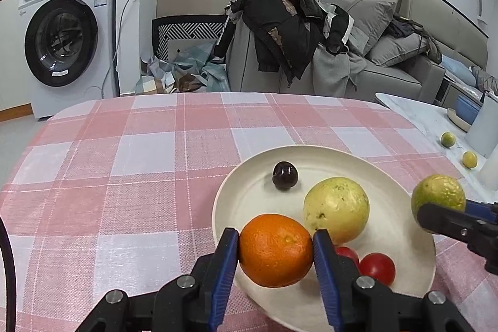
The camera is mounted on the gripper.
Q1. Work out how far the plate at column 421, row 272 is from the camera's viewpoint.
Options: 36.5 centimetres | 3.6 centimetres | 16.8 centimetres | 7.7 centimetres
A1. 16.8 centimetres

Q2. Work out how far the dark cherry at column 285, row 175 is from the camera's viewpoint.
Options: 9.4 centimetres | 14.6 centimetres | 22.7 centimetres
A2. 22.7 centimetres

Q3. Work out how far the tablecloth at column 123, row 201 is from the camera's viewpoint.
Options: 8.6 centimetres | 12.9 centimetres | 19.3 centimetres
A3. 19.3 centimetres

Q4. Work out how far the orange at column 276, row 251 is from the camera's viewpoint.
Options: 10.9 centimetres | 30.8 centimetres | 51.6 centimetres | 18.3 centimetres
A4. 10.9 centimetres

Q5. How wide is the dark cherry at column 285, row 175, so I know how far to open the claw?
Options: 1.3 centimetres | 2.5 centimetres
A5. 2.5 centimetres

